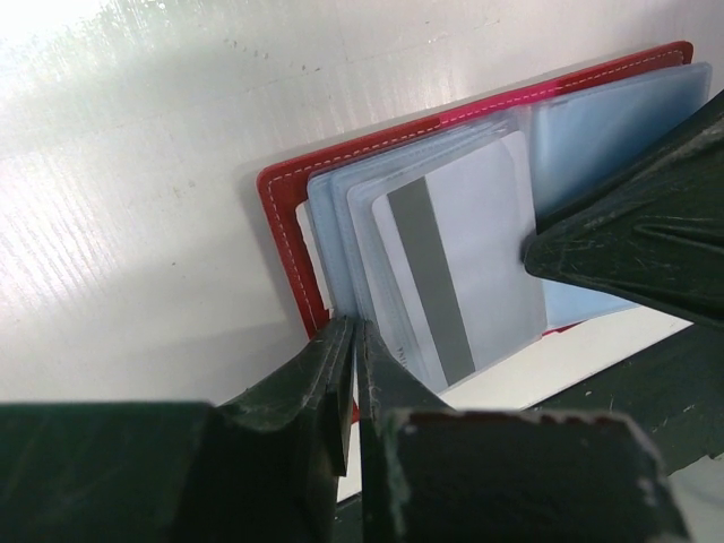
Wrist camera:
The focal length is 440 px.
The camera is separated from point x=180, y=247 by 12.9 cm.
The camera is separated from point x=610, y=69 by 14.6 cm.
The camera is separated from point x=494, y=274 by 15.4 cm.
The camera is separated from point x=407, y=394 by 7.9 cm.
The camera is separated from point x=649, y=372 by 23.9 cm.
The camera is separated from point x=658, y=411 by 25.8 cm.
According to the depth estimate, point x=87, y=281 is 12.5 cm from the camera.
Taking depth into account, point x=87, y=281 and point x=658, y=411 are 30.4 cm apart.
